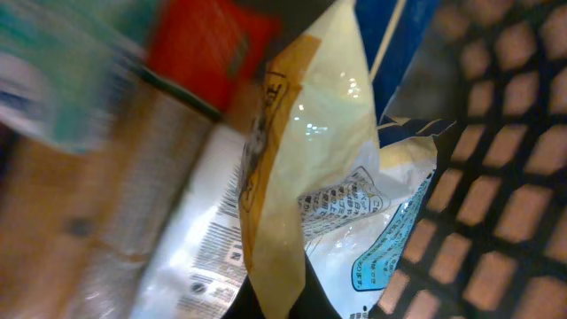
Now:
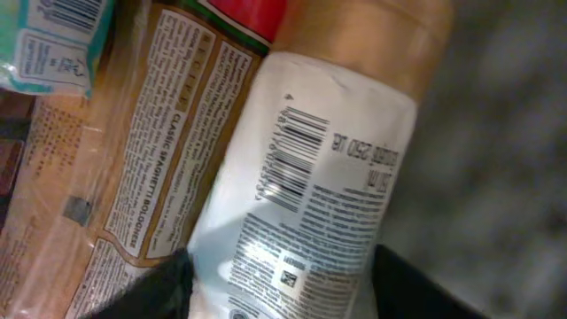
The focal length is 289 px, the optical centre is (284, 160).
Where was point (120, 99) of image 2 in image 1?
[120, 151]
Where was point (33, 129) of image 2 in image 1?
[20, 167]
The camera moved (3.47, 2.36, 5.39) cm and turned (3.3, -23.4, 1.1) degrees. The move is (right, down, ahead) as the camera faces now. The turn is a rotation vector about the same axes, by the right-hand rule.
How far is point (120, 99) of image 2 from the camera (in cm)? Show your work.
In image 1: (120, 151)
Lens distortion: small
Corrected for the turn = (120, 151) rotated by (-3.3, 23.4, -1.1) degrees = (253, 170)
Disparity in x = 253 - 120 = 133 px
Pixels from centre = 253 - 284 = -31 px
Depth = (focal length × move right - pixels from centre × move ahead) / disparity = (289 × 3.47 - (-31) × 5.39) / 133 = (1002.83 - (-167.09)) / 133 = 1169.92 / 133 = 8.8 cm
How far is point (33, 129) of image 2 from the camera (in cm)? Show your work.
In image 1: (20, 167)
Lens distortion: small
Corrected for the turn = (20, 167) rotated by (-3.3, 23.4, -1.1) degrees = (184, 184)
Disparity in x = 184 - 33 = 151 px
Pixels from centre = 184 - 284 = -100 px
Depth = (focal length × move right - pixels from centre × move ahead) / disparity = (289 × 3.47 - (-100) × 5.39) / 151 = (1002.83 - (-539)) / 151 = 1541.83 / 151 = 10.2 cm
